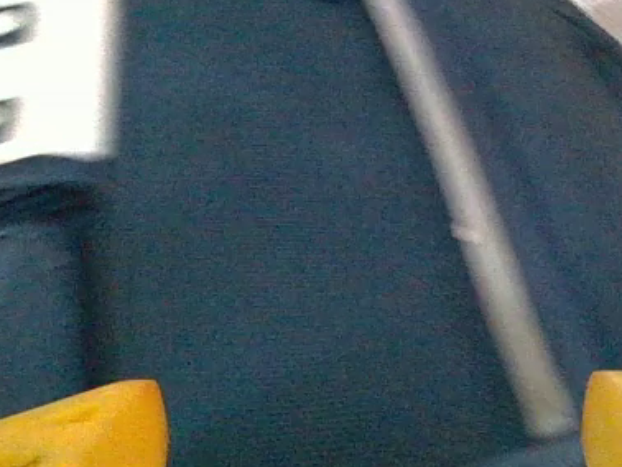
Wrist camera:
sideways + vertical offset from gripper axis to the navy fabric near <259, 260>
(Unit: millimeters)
Left 31 mm; down 31 mm

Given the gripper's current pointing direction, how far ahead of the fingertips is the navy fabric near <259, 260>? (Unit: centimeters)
8.5 cm

